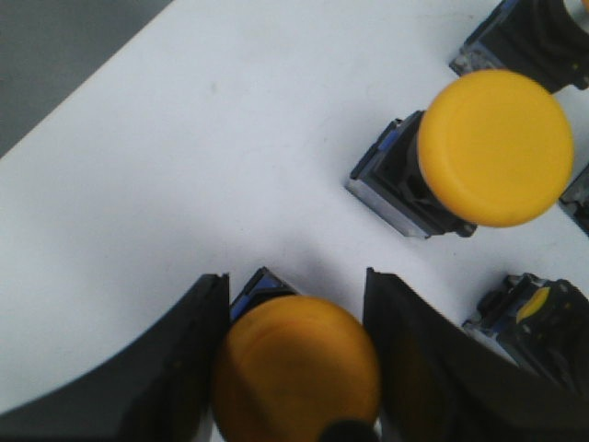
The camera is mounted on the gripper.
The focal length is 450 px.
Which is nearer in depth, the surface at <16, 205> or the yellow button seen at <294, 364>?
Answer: the yellow button seen at <294, 364>
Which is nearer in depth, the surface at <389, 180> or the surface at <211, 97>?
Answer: the surface at <389, 180>
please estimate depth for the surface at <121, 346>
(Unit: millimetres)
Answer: 165 mm
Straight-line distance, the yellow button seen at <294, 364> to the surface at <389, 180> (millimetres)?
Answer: 69 mm
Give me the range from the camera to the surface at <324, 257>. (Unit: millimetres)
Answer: 176 mm
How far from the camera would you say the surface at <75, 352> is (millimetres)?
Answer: 163 mm
